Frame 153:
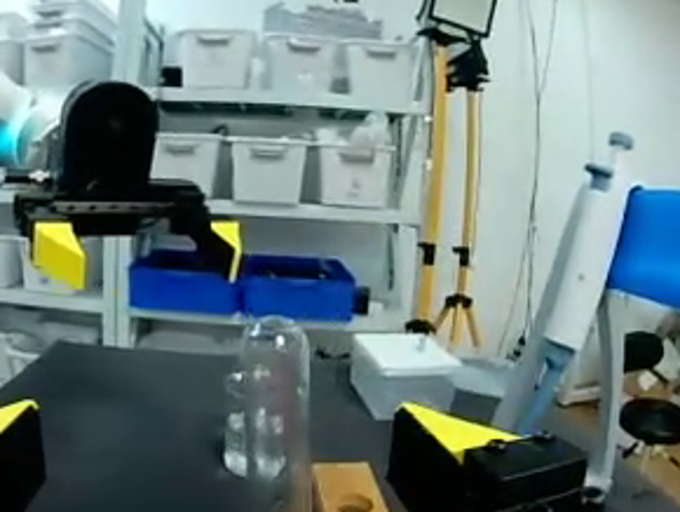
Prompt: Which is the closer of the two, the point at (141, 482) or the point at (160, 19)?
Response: point at (141, 482)

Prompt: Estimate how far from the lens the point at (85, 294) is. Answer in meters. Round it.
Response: 1.8

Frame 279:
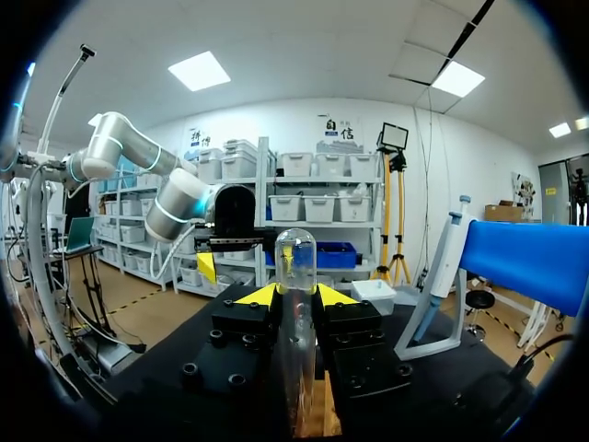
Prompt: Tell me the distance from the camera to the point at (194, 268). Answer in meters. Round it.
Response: 2.0

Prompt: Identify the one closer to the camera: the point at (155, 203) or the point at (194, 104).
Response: point at (155, 203)

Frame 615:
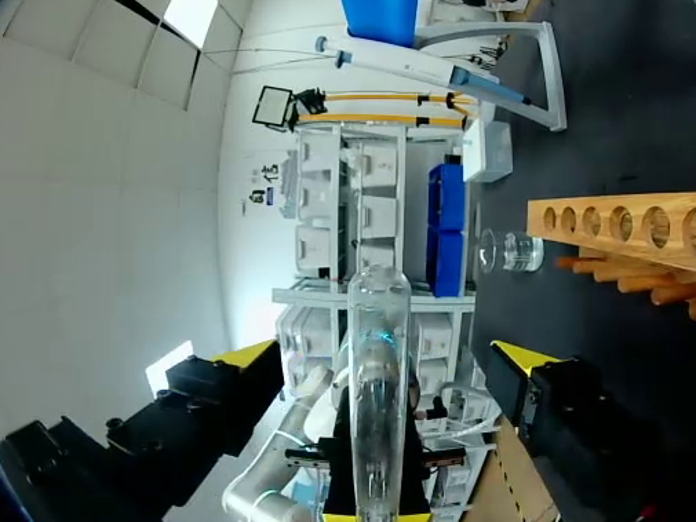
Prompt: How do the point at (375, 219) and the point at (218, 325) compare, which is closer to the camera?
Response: point at (375, 219)

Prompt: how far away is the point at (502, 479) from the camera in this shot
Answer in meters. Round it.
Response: 1.6

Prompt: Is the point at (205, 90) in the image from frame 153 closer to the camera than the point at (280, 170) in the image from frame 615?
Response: yes

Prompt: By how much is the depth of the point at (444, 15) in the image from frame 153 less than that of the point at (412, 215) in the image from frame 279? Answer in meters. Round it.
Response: 0.6

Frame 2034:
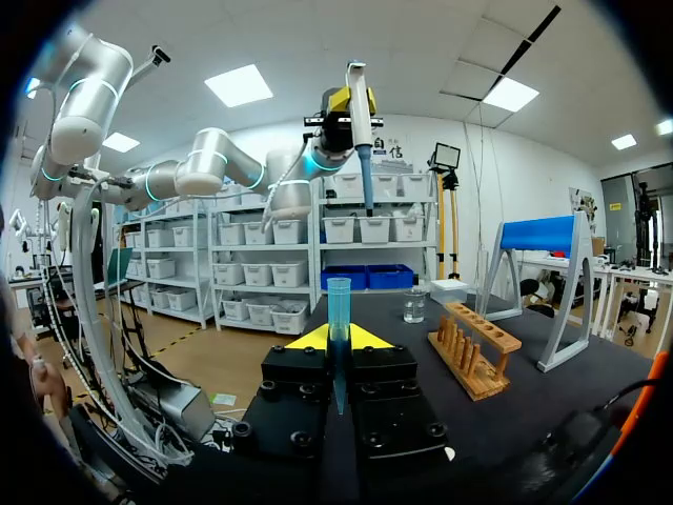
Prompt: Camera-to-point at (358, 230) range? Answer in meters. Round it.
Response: 2.1

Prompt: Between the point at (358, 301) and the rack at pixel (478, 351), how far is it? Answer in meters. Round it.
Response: 0.6

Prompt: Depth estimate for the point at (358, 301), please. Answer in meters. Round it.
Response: 0.8

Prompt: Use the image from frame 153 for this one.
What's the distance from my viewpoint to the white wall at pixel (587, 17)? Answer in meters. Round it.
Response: 2.5

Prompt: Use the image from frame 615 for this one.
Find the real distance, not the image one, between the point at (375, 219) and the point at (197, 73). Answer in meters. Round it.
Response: 2.0

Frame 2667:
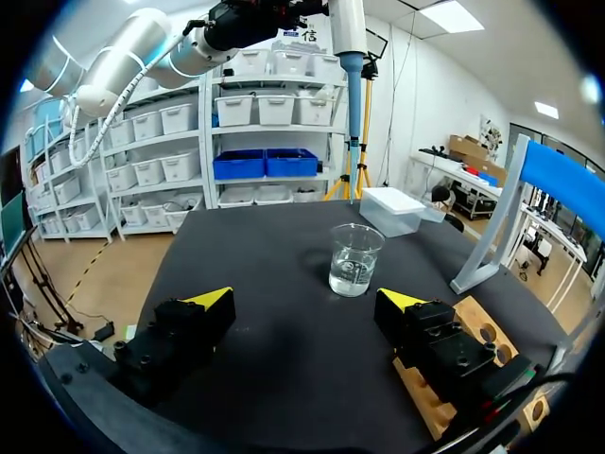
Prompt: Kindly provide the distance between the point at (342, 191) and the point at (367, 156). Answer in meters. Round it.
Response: 0.8

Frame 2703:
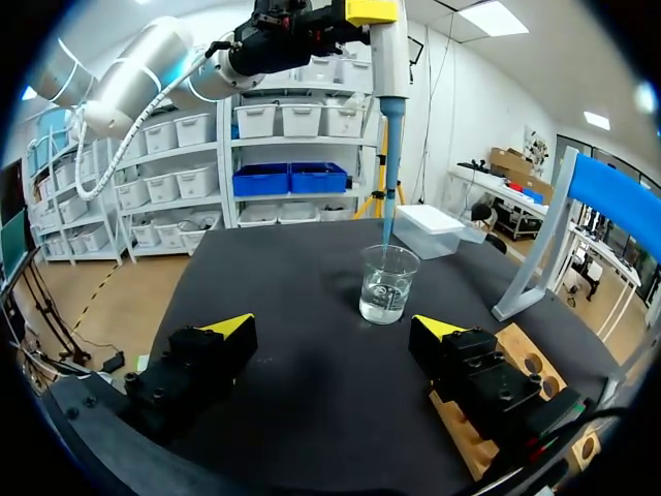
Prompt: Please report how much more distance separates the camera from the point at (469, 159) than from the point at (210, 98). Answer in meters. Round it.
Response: 2.2

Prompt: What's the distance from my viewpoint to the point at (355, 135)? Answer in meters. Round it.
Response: 1.5

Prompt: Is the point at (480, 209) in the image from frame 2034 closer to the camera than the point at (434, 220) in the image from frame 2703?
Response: no

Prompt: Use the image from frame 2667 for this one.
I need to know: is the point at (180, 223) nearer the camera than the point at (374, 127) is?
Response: yes

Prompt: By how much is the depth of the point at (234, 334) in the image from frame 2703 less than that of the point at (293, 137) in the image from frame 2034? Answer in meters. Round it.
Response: 2.5

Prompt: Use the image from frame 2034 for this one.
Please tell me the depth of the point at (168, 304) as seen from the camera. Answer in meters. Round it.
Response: 2.3

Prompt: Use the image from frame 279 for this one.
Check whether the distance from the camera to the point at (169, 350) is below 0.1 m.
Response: no

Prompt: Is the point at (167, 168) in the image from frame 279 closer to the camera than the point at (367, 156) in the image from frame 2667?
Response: yes

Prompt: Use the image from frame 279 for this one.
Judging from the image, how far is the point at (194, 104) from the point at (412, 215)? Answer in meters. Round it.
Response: 3.5

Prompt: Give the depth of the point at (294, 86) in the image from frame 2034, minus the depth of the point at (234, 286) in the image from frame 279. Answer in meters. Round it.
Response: 1.2

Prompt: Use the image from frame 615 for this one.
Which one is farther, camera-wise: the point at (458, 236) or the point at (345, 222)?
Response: point at (345, 222)

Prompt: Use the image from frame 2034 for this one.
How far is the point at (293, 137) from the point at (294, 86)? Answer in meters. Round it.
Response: 0.8

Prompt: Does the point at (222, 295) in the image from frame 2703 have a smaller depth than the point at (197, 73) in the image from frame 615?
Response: yes

